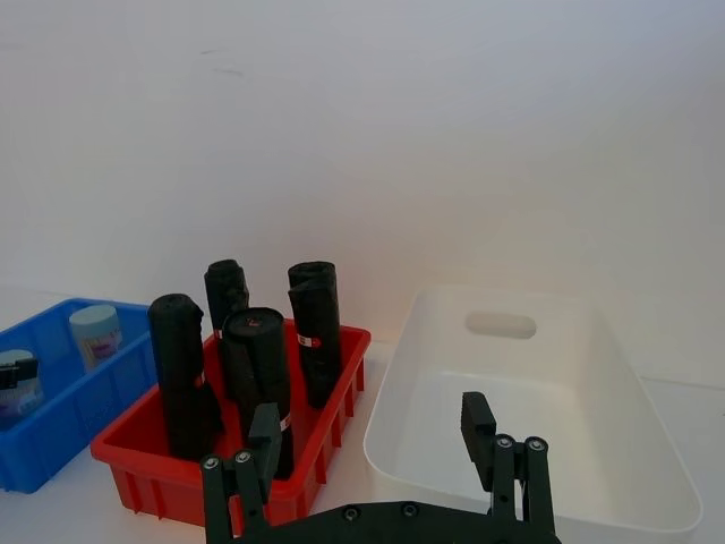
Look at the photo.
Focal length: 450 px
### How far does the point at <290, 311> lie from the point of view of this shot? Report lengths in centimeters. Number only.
65.3

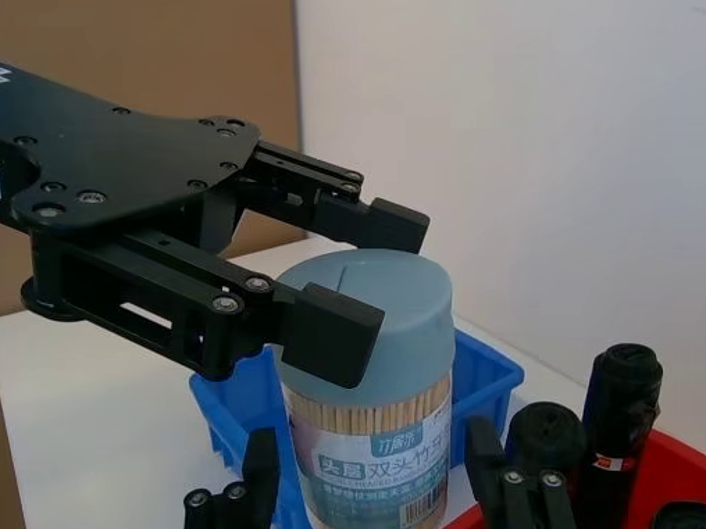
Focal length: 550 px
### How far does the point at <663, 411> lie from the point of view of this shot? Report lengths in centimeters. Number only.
49.4

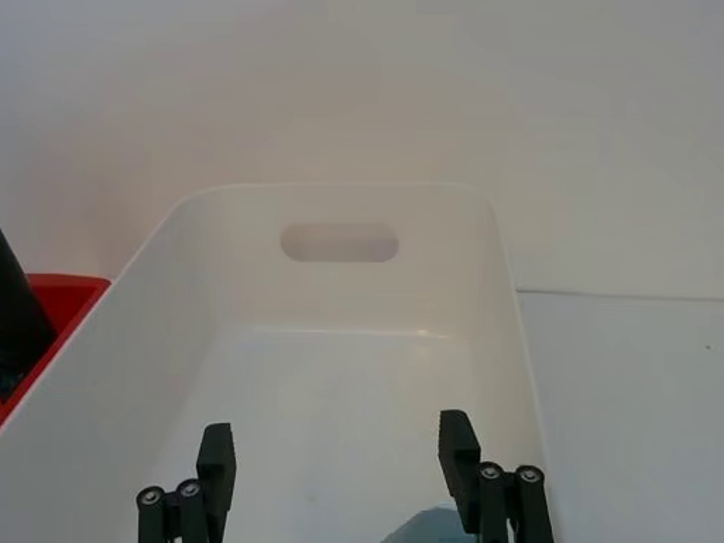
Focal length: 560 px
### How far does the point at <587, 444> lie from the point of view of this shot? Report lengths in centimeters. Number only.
33.1

